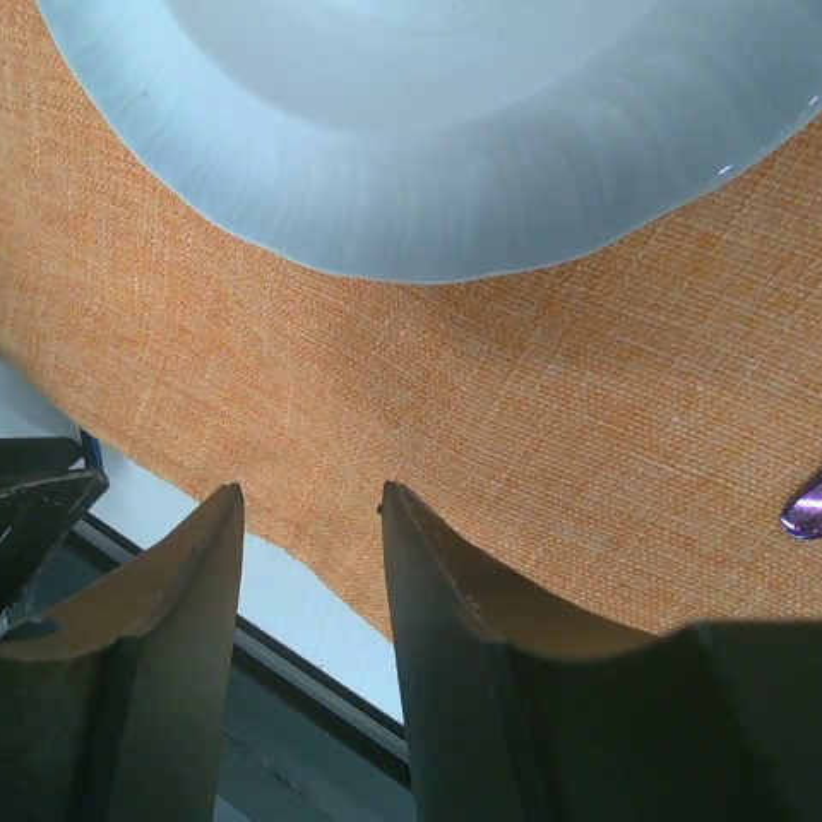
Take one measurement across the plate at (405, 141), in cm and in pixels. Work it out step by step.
Actual size ≈ 14.8 cm
Edge pixels: (124, 141), (783, 141)
Apparent size = 783 - 124 = 659 px
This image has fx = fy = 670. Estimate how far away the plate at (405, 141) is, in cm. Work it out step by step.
Distance = focal length × actual size / apparent size = 670 × 14.8 / 659 = 15.0 cm
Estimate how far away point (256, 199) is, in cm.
16.8
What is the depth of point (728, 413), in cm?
16.4
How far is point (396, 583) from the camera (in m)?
0.123
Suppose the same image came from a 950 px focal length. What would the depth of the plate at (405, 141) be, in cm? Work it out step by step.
Distance = focal length × actual size / apparent size = 950 × 14.8 / 659 = 21.3 cm
